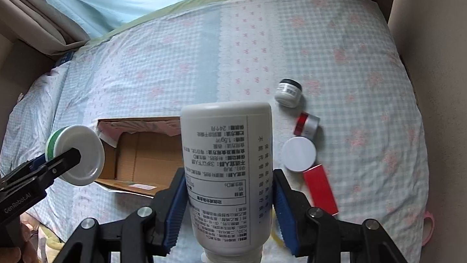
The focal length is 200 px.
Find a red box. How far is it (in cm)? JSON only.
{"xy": [320, 188], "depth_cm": 33.3}
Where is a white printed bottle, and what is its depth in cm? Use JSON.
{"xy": [228, 180], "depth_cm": 8.4}
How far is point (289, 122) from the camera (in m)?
0.428
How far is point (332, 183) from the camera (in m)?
0.358
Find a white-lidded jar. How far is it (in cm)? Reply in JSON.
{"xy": [299, 154], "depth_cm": 36.5}
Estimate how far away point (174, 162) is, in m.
0.482
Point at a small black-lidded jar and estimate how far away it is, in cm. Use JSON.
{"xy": [288, 93], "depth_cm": 39.7}
